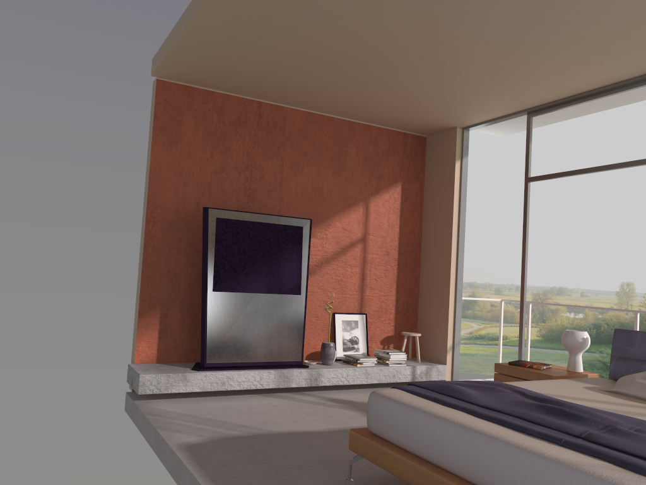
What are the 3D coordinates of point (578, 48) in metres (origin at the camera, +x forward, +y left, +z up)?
(4.44, -2.03, 1.54)

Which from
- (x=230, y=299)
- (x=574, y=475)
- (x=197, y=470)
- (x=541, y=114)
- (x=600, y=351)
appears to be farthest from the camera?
(x=600, y=351)

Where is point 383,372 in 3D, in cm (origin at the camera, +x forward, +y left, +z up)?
(624, -68, -145)

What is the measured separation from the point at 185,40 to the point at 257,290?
2.45 metres

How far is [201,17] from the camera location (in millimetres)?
4294

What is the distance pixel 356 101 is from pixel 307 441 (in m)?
3.62

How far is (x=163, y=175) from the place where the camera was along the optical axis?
570 centimetres

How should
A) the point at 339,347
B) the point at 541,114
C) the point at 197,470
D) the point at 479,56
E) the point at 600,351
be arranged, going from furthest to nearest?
1. the point at 600,351
2. the point at 339,347
3. the point at 541,114
4. the point at 479,56
5. the point at 197,470

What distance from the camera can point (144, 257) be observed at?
5.59 m

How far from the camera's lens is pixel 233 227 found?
5.63 metres

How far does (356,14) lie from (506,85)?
1.98 meters

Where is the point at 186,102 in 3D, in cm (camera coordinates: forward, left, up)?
(583, 142, 146)

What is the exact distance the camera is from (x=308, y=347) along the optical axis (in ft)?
21.1

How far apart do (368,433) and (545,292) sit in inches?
826

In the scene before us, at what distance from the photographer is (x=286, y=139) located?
6372 mm

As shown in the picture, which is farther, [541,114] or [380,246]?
[380,246]

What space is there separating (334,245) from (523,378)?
2735 millimetres

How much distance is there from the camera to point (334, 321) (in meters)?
6.57

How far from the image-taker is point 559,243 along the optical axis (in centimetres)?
2251

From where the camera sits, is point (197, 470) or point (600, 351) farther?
point (600, 351)

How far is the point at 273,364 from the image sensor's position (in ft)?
18.7

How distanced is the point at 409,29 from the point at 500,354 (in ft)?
14.6

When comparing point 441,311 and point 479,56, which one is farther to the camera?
point 441,311
